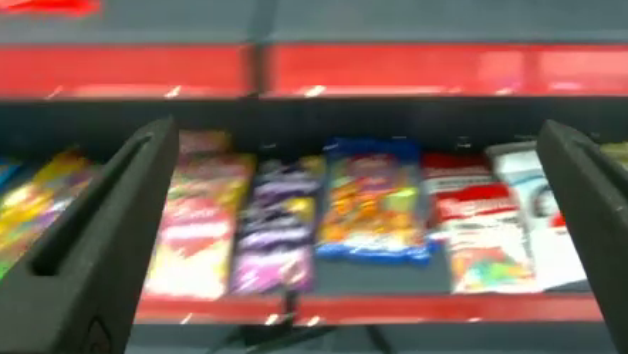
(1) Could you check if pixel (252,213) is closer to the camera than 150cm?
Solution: Yes.
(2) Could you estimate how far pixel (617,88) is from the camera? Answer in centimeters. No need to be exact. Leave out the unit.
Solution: 37
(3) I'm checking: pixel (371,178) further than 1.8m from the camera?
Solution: No.
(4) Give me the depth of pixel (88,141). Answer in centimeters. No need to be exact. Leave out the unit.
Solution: 88
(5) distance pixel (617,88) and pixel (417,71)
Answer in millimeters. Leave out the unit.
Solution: 163
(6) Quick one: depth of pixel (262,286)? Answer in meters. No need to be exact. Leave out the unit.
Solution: 0.66
